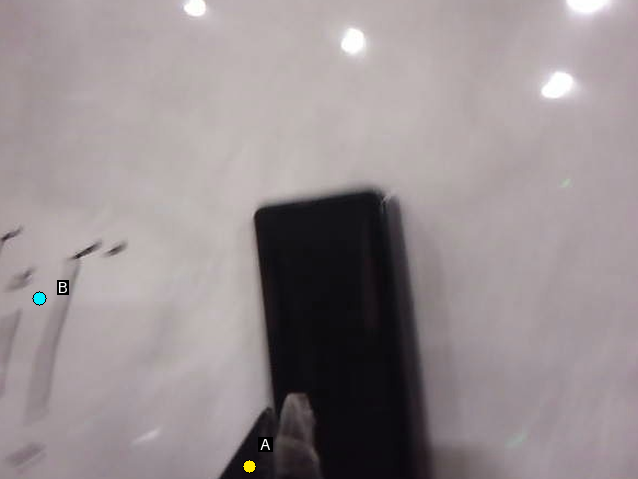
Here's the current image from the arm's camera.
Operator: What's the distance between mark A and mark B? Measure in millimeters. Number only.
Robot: 207
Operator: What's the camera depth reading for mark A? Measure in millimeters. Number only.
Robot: 81
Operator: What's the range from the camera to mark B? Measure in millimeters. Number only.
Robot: 246
